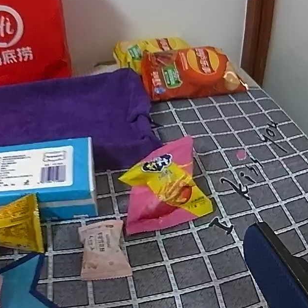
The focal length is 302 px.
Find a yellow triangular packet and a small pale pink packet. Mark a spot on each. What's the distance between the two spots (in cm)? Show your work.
Yellow triangular packet: pixel (17, 224), depth ≈ 30.6 cm
Small pale pink packet: pixel (103, 248), depth ≈ 31.7 cm
Difference across the image ≈ 9.7 cm
Depth difference = 31.7 - 30.6 = 1.1 cm
Distance = √(difference across the image² + depth difference²) = √(9.7² + 1.1²) = 9.8 cm
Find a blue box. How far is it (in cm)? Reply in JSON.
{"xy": [35, 175], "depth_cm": 34.3}
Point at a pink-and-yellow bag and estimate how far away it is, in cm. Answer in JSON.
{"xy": [164, 189], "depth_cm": 33.3}
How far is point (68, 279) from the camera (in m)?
0.296
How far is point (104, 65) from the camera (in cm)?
67.5
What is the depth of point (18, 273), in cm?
30.4
